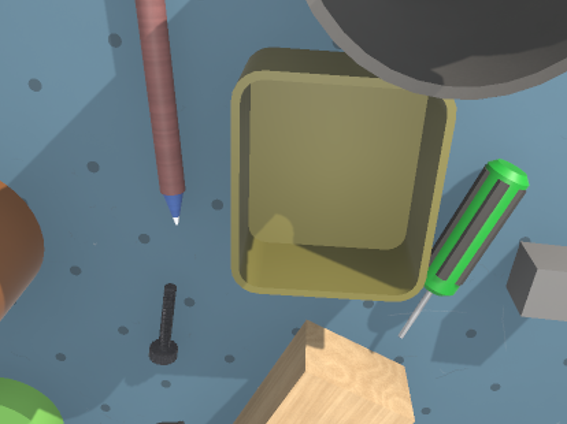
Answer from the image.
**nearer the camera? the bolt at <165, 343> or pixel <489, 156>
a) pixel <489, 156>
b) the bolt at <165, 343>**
a

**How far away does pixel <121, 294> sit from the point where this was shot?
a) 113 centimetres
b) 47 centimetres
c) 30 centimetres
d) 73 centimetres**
c

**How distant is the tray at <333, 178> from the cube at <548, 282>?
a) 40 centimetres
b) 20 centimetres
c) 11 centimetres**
c

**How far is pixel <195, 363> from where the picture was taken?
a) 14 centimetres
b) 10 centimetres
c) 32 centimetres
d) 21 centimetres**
c

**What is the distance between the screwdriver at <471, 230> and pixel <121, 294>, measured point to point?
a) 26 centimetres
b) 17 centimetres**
b

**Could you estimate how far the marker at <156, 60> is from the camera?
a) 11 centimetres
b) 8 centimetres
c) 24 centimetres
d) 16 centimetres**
c

